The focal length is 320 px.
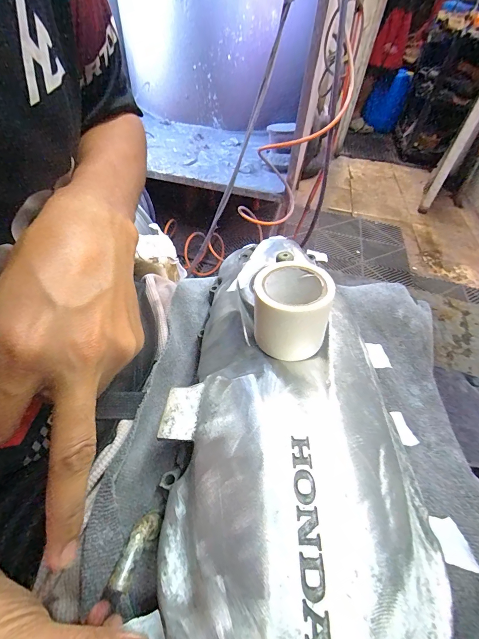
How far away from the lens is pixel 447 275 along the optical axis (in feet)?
4.291

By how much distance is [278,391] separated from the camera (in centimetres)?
19.7

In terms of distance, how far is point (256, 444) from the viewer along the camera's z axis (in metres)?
0.171

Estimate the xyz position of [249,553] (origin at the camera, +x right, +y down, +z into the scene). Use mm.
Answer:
(4, 103, 139)

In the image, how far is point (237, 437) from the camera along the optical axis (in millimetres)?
178

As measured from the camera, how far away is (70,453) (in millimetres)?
144

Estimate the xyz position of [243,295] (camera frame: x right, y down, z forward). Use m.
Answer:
(0.004, -0.021, 0.281)

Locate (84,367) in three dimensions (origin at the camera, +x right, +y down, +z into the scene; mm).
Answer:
(-75, 23, 153)

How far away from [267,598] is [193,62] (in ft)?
4.817

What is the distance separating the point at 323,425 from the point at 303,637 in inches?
3.43

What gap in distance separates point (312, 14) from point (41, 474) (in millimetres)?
1188

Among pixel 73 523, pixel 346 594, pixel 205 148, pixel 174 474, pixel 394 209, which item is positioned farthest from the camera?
pixel 394 209

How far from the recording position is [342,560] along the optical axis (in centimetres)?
13.4

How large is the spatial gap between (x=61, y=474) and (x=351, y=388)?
0.167 metres

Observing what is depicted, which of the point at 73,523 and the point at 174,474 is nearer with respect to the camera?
the point at 73,523

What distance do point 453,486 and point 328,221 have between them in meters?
1.554

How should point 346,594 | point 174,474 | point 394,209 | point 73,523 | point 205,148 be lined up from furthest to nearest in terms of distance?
point 394,209 > point 205,148 > point 174,474 > point 73,523 > point 346,594

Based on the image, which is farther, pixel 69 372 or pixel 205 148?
pixel 205 148

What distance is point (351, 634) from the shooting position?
0.119 meters

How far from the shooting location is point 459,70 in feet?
6.723

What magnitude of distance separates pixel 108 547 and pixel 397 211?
196.7cm

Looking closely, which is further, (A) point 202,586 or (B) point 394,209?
(B) point 394,209

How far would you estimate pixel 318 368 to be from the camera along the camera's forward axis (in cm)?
21.4
